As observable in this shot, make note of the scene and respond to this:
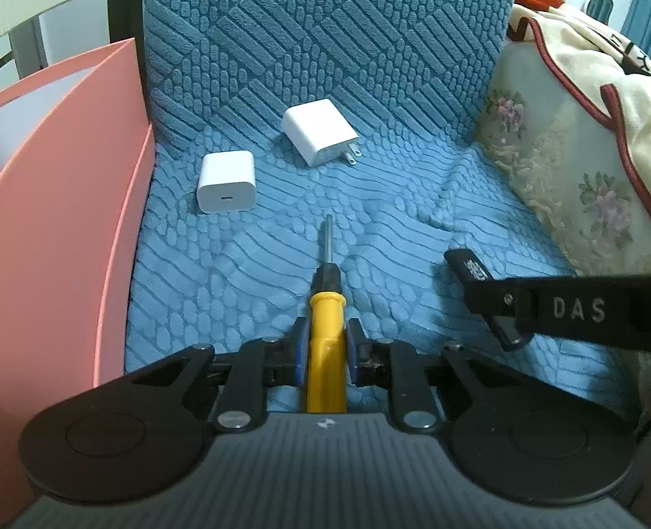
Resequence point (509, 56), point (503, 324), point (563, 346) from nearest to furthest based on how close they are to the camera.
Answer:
1. point (503, 324)
2. point (563, 346)
3. point (509, 56)

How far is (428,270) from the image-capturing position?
0.21 meters

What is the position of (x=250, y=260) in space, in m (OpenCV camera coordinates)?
(-0.047, -0.002, 0.198)

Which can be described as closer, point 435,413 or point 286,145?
point 435,413

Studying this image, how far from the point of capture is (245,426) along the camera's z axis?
0.06 m

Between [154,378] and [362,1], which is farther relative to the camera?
[362,1]

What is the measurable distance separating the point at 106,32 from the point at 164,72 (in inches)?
2.92

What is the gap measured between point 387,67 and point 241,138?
0.500 ft

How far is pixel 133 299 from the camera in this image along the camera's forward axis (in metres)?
0.17

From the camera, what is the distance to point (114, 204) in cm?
15.7

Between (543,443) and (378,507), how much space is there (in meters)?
0.04

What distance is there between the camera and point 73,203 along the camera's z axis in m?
0.11

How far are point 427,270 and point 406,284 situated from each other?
0.071 ft

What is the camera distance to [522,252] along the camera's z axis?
23.3cm

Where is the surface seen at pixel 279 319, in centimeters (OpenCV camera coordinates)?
(-2.6, 3.1, 17.8)

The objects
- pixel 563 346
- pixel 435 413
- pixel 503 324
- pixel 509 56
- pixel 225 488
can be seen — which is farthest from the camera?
pixel 509 56

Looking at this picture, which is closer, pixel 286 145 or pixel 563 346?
pixel 563 346

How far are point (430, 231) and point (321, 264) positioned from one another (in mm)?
90

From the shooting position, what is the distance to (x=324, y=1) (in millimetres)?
195

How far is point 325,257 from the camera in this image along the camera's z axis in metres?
0.20

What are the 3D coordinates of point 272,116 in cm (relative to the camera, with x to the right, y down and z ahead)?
(-4.8, -13.3, 26.4)

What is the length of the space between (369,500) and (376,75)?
0.31m

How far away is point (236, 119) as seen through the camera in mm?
255
